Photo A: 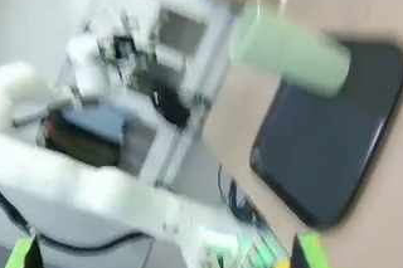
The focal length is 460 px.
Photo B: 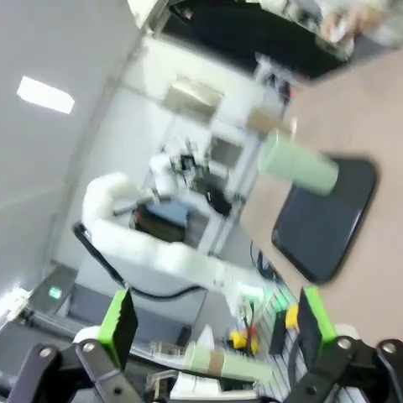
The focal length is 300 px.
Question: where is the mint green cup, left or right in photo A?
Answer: Right

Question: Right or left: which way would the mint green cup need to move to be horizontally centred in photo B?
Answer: Left

